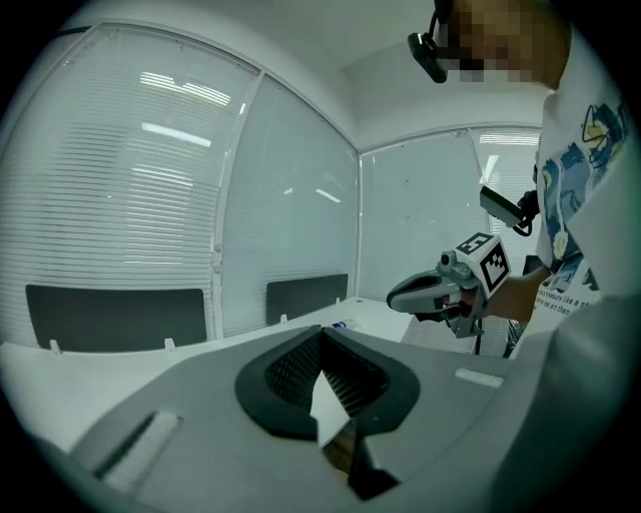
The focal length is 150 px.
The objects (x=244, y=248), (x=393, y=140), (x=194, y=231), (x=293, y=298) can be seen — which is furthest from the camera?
(x=393, y=140)

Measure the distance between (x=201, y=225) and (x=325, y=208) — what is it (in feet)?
2.717

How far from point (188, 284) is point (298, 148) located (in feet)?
3.345

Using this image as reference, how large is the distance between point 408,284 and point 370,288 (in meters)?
1.261

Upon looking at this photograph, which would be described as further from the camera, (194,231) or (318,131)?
(318,131)

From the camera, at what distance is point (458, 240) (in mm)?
928

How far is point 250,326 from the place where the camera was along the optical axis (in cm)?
69.0

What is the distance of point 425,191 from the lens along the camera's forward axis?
108.9cm

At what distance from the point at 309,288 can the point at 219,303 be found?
54.5 cm

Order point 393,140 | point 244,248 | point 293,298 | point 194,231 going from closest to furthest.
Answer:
1. point 194,231
2. point 244,248
3. point 293,298
4. point 393,140

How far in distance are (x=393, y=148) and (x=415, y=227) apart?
2.777ft

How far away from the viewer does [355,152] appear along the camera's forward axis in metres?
1.504

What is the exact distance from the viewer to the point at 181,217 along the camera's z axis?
45.7 centimetres

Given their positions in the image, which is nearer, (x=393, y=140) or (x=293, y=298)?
(x=293, y=298)

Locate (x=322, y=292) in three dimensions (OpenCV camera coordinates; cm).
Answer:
(0.9, 26.9, 106.7)

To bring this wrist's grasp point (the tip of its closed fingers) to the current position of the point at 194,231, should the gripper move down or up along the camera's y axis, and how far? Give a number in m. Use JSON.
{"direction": "up", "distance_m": 0.145}

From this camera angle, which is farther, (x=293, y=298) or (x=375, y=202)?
(x=375, y=202)

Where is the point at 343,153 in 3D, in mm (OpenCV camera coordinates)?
(220, -995, 1321)

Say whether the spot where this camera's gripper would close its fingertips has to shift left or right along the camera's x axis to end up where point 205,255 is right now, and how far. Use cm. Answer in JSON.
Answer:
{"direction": "left", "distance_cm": 48.3}

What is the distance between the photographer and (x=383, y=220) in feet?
4.418

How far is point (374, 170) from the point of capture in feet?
4.589

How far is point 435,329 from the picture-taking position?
0.972 meters

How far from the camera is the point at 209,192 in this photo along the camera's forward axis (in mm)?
534

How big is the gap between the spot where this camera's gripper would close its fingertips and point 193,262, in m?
0.649

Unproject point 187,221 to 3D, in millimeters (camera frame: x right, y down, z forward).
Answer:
(-524, -129, 477)

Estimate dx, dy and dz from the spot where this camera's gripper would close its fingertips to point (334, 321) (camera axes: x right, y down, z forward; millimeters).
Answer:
(74, 354, 769)

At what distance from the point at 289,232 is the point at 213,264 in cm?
45.5
